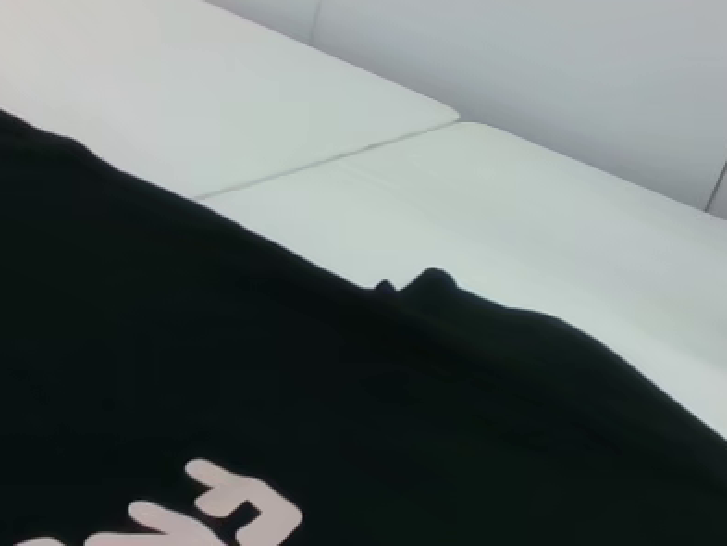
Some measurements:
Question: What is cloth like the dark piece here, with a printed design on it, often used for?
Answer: Making clothing.

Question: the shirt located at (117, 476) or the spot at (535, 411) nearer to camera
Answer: the shirt located at (117, 476)

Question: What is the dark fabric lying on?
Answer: The dark fabric is lying on a pale, smooth surface with a seam in it.

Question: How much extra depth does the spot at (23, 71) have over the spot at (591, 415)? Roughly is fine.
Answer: 215 millimetres

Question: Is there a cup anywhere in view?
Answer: No, there isn't.

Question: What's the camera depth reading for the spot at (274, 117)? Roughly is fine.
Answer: 757 millimetres

